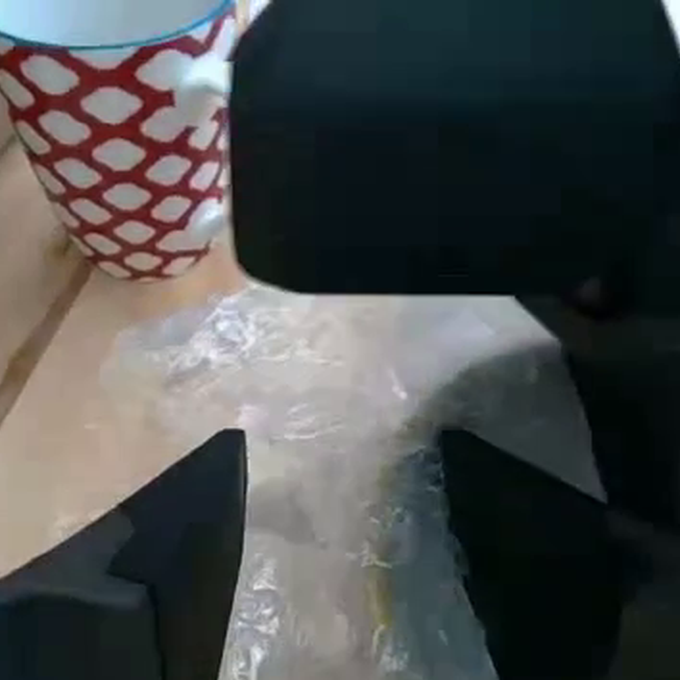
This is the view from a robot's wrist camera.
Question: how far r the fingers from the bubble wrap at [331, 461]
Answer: 10 centimetres

